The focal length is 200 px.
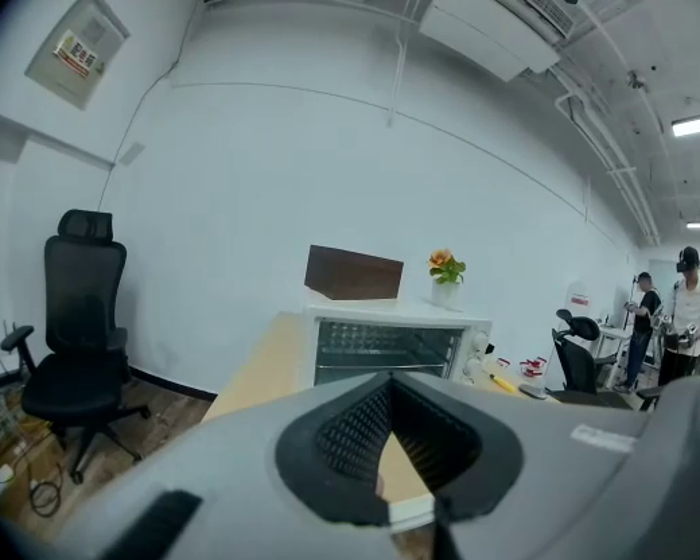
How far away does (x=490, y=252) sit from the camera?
4.212 feet

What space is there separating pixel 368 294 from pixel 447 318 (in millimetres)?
180

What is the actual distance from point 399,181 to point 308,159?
56.5cm

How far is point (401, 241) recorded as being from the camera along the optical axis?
47.69 inches

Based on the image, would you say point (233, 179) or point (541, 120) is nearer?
point (233, 179)

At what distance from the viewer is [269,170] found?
1093mm

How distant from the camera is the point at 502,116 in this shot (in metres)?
1.166

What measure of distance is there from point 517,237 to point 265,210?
1850mm

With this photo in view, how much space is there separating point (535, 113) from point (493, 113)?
710 mm

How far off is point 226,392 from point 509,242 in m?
1.864

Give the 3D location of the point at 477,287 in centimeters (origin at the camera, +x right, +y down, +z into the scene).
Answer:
(92.4, 5.9, 130.4)

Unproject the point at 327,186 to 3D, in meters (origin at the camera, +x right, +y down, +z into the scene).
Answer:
(-0.141, -0.545, 1.135)

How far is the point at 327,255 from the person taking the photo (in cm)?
41.6

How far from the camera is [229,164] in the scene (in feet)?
3.494

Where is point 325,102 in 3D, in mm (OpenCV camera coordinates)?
(-202, -1133, 1071)

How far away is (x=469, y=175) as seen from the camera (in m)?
1.204

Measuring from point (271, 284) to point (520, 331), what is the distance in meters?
2.033

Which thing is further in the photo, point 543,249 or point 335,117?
point 543,249

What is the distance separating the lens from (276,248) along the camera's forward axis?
1.146 m

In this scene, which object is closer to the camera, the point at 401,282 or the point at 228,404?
the point at 228,404

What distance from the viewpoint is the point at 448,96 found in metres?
1.120

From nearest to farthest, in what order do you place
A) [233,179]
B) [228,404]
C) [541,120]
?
[228,404] < [233,179] < [541,120]

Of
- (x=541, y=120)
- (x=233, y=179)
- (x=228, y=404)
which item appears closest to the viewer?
(x=228, y=404)
